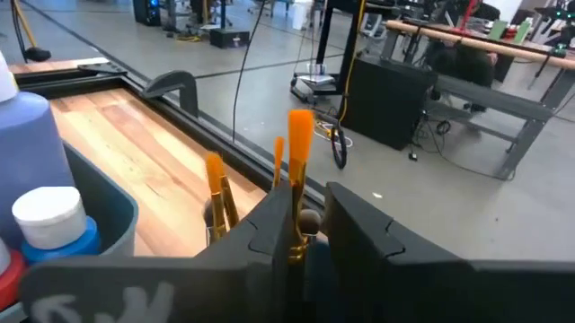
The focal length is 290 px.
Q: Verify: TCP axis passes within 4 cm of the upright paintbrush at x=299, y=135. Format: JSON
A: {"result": true}
